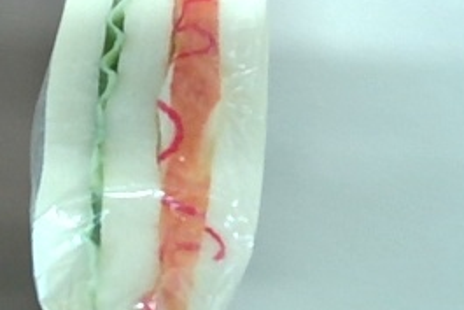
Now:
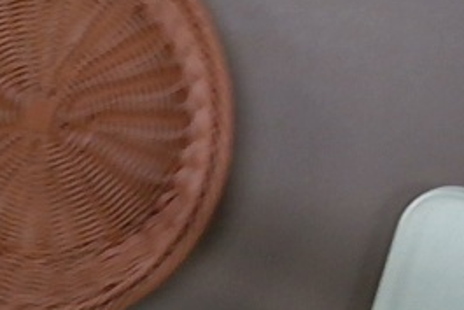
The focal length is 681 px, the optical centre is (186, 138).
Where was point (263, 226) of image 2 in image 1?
out of view
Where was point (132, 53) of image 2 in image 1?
out of view
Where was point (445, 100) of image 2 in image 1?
out of view
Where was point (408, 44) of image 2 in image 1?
out of view
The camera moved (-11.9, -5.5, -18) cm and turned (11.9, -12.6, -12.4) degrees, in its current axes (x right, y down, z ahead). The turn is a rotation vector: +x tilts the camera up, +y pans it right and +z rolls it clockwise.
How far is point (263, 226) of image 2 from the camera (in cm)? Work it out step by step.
Match in image 1: out of view, so can't triangulate
Depth ≈ 48.8 cm
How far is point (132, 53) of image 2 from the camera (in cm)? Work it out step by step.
Match in image 1: out of view, so can't triangulate
Depth ≈ 48.8 cm
